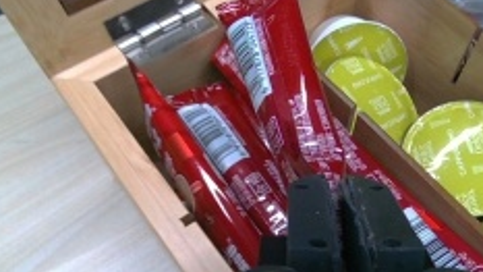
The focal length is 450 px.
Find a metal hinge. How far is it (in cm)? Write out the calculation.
Position in the image: (160, 23)
Edge pixels: (117, 45), (199, 5)
Apparent span = sqrt((199 - 117)**2 + (45 - 5)**2) = 91 px
Real span ~ 3.7 cm
Distance = focal length * real span / apparent span = 450 * 3.7 / 91 = 18.3 cm
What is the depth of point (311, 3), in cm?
21.2
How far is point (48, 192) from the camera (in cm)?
22.5
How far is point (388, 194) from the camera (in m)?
0.099
